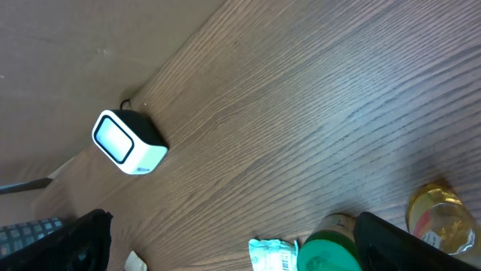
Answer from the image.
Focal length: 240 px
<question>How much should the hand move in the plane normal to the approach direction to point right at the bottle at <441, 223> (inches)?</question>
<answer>Move 6.6 in right and 3.1 in down.</answer>
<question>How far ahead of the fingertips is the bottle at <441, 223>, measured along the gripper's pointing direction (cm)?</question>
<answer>It's 8.1 cm.</answer>
